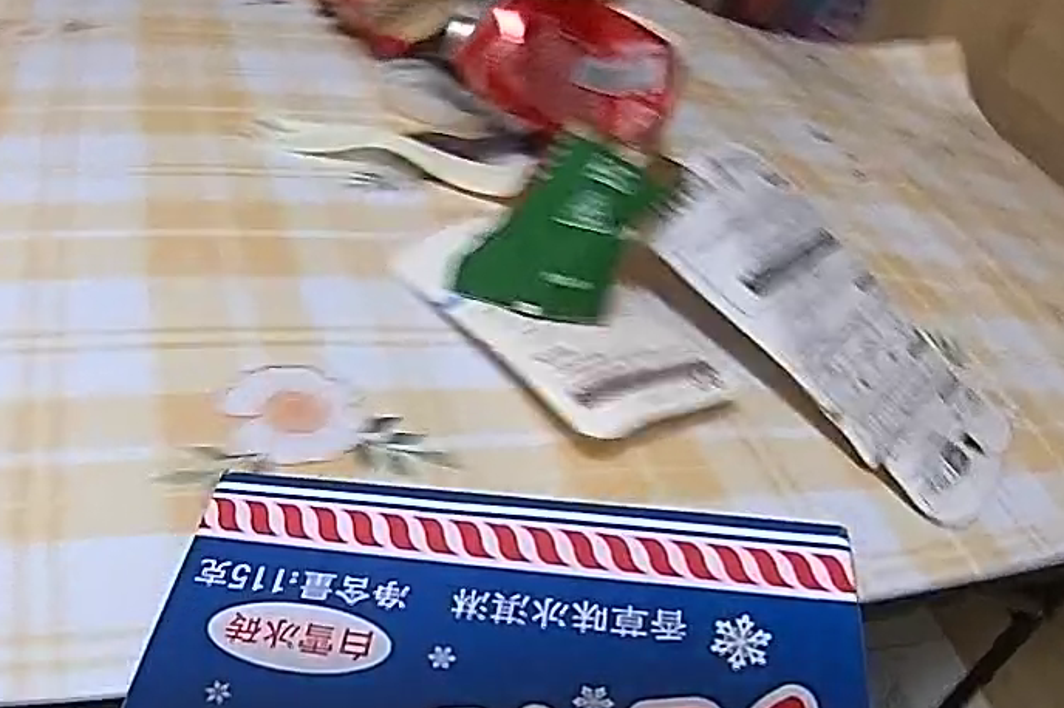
1. Which half of a mirrored copy of this photo contains the white wrappers, left or right?
a. right
b. left
b
2. Is it wrong to say the white wrappers isn't to the right of the green packet at pixel column 566, row 215?
a. no
b. yes
b
